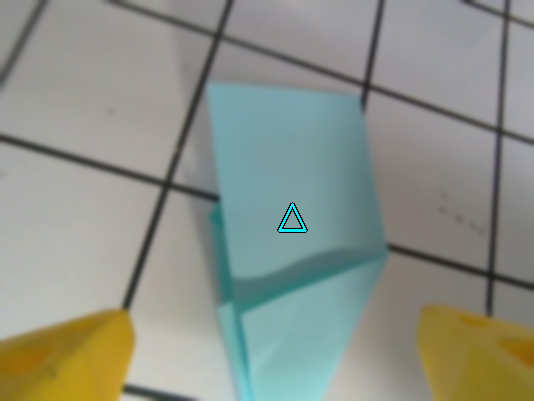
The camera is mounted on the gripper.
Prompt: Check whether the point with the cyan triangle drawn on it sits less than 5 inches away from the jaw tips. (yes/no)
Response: yes

